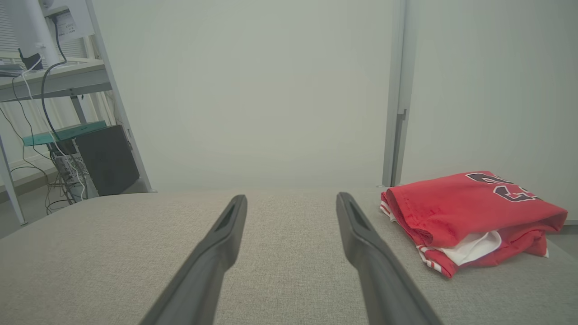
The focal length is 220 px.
Say the depth of the point at <100, 213>.
A. 99.8 cm B. 50.3 cm
B
Length of the straight line joining the point at <100, 213> and the point at <424, 142>?
A. 92.8 cm B. 51.8 cm
A
Please report the distance between the lens and the point at <220, 163>.
A. 139.1 cm B. 86.2 cm
B
How much farther off is the point at <109, 108> than the point at <415, 17>?
A. 263.0 cm B. 165.6 cm
B
Estimate the distance from the camera to the point at <269, 85>.
A. 279.9 cm B. 114.3 cm C. 178.9 cm D. 73.1 cm
D
Depth reading at the point at <314, 205>?
A. 21.7 cm B. 44.3 cm
B
Roughly how far is the point at <109, 108> from the point at <220, 163> in the actual scene?
A. 380.8 cm B. 223.0 cm
B
Range to the point at <424, 142>?
A. 520.3 cm B. 140.2 cm C. 72.8 cm D. 270.1 cm
C
